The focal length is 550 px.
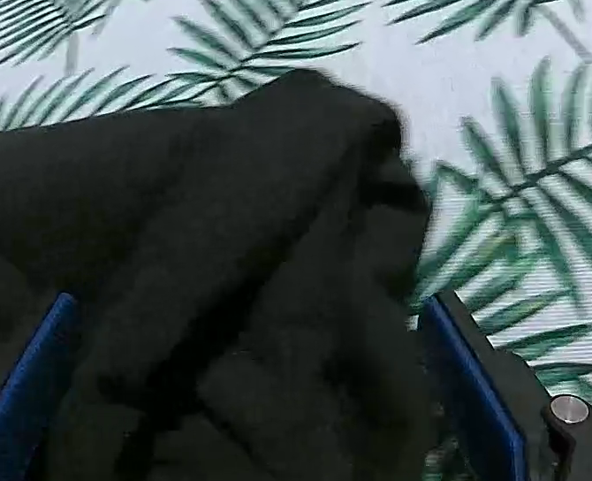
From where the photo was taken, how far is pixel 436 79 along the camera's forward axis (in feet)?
0.747

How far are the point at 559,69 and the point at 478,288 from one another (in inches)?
4.49

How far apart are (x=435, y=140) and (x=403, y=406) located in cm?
11.0

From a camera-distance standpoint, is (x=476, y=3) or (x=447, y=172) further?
(x=476, y=3)

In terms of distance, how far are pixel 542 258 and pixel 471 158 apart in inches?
1.94

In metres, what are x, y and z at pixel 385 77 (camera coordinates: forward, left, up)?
(0.233, -0.040, 0.070)

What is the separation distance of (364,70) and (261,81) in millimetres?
47

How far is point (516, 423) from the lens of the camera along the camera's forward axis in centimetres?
8.1

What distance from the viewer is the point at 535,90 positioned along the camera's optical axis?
0.216 meters

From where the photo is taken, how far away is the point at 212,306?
0.150m

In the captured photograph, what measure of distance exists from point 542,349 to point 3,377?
0.497 feet

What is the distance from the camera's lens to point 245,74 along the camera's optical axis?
0.250m

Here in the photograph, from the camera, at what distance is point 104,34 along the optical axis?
292 mm

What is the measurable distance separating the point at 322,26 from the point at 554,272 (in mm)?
161

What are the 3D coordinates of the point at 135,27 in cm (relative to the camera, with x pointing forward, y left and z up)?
(28.8, 9.1, 11.9)

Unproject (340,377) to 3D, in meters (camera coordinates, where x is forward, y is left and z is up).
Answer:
(0.154, -0.013, -0.039)

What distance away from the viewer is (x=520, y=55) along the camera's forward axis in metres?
0.226

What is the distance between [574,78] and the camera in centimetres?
21.6

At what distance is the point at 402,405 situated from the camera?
5.71 inches
